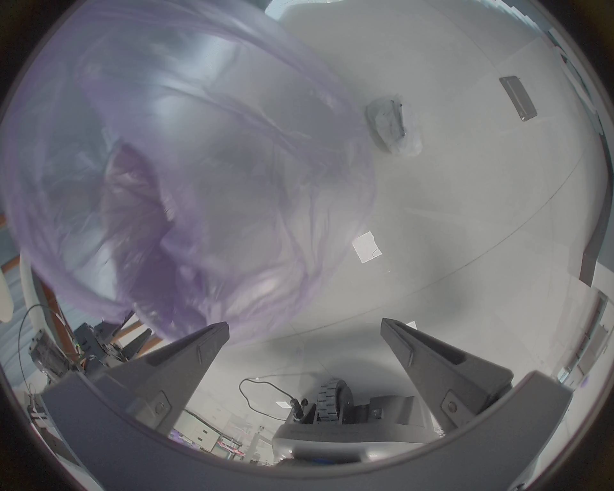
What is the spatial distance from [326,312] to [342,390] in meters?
0.27

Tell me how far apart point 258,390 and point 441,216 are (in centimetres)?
85.1

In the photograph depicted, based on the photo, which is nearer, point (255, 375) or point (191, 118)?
point (191, 118)

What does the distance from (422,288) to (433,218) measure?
0.14 meters

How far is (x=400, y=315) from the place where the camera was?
0.32 metres

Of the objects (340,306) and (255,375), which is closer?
(340,306)

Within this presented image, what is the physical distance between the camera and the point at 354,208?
286mm

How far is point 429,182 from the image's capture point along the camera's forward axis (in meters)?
0.24

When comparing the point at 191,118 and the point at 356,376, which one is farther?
the point at 356,376

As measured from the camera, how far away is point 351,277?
12.71 inches

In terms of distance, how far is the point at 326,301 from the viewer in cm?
35.2

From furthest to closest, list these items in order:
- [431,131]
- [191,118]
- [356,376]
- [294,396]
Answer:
[294,396]
[356,376]
[191,118]
[431,131]

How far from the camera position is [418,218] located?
0.859 ft

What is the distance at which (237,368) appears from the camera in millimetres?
534

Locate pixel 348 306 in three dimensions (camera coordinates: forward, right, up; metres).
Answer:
(0.342, 0.091, -0.130)

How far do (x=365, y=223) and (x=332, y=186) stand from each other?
87 mm

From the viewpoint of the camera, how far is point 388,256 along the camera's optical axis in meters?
0.29

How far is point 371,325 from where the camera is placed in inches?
13.51

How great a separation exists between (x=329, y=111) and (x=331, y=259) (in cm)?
27.6

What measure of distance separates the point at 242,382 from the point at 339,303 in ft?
2.03

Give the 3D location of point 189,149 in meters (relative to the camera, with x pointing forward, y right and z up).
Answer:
(0.293, -0.265, 0.217)

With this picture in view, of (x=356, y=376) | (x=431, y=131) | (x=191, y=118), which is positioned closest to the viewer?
(x=431, y=131)

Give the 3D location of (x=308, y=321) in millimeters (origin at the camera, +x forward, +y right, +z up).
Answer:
(379, 3, -180)
